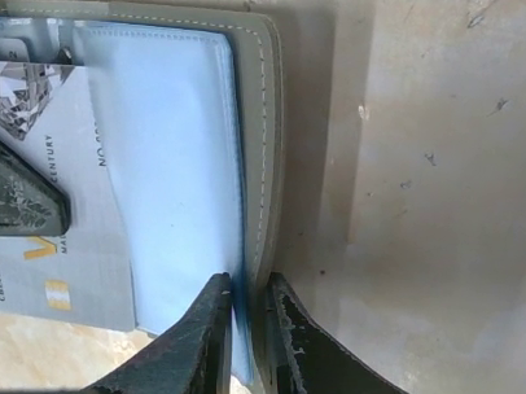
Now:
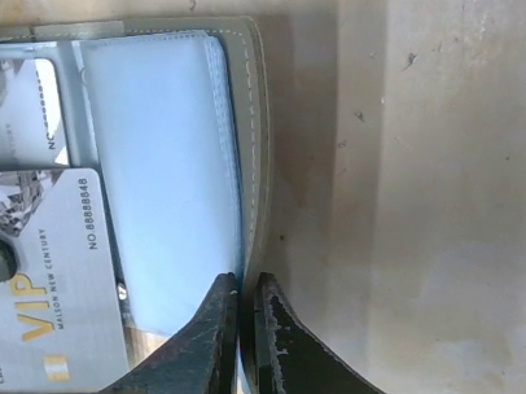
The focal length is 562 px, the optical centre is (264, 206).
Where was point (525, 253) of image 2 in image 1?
out of view
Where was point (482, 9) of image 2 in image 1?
out of view
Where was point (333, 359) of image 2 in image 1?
on the gripper
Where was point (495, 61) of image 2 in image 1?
out of view
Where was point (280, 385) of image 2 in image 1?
on the gripper
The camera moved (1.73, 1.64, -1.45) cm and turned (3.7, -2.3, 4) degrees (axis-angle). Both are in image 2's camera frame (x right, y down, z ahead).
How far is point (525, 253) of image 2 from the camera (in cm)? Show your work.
Same point in image 1: out of view, so can't triangulate
Estimated depth ≈ 12.6 cm
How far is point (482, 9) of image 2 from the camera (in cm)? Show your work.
Same point in image 1: out of view, so can't triangulate
Estimated depth ≈ 11.5 cm
